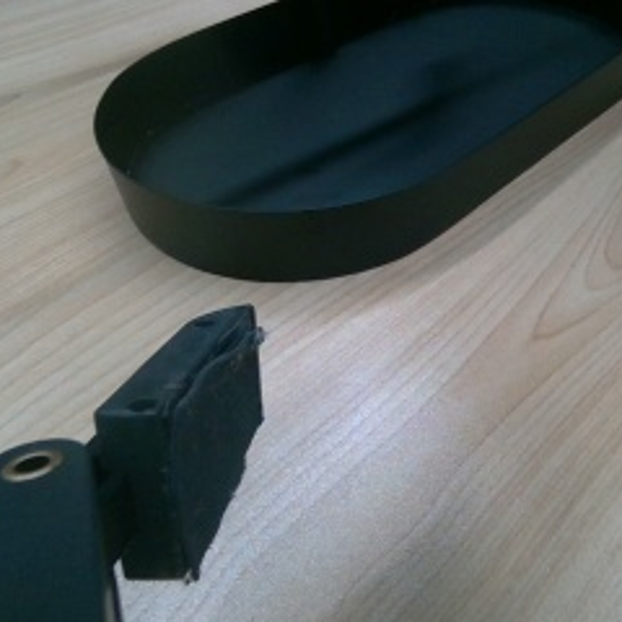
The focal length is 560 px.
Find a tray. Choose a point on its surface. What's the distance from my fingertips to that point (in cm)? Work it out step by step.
Where the fingertips would meet: at (442, 348), depth: about 11.4 cm
Tray: at (314, 130), depth: about 25.5 cm
Ahead = object depth - fingertip depth = 25.5 - 11.4 = 14.1 cm
Right of the fingertips: about -4.6 cm
Down from the fingertips: about -9.0 cm
Total distance = sqrt(ahead^2 + right^2 + down^2) = sqrt(14.1^2 + (-4.6)^2 + (-9.0)^2) = 17.3 cm
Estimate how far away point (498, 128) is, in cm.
25.8
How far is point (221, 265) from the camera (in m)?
0.192
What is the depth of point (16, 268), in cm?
20.0
